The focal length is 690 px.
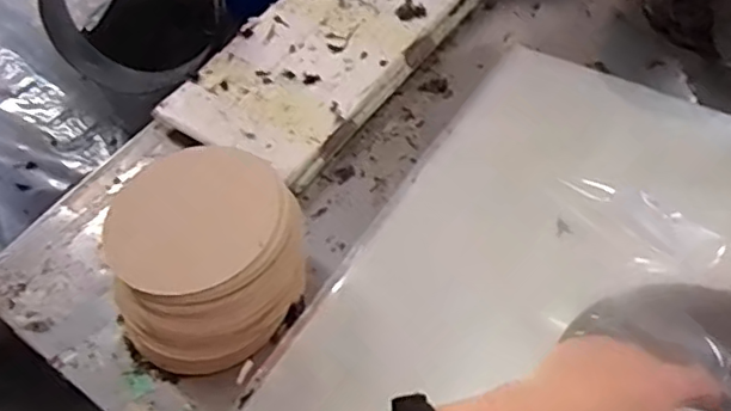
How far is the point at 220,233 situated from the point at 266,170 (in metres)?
0.063

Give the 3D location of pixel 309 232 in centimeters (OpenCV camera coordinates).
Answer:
(-5.0, 2.4, 63.1)

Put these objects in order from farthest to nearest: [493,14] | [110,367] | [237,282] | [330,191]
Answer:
[493,14], [330,191], [110,367], [237,282]

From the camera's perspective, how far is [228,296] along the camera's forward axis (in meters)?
0.512

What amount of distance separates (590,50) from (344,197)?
1.038 ft

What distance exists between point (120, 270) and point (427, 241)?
247 mm

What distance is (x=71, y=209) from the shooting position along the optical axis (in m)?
0.668

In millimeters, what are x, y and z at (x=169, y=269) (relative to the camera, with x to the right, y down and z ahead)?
(-146, 47, 515)

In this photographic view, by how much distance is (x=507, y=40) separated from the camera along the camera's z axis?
0.755 meters

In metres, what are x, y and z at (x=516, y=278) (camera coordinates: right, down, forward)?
(0.121, 0.059, 0.558)

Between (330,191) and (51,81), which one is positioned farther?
(51,81)

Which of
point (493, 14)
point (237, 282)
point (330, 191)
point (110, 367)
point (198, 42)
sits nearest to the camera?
point (237, 282)

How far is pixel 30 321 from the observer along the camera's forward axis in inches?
23.91

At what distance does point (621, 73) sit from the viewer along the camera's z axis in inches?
27.84

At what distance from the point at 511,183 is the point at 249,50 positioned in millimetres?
328

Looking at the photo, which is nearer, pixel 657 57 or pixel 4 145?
pixel 657 57

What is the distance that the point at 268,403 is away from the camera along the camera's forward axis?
0.530 metres

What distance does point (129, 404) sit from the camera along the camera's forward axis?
553 millimetres

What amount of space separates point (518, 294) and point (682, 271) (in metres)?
0.121

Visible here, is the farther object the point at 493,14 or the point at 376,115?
the point at 493,14

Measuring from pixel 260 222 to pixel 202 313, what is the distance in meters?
0.080

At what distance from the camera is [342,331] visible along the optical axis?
55.7 centimetres

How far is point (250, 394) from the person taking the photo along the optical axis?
0.538 metres
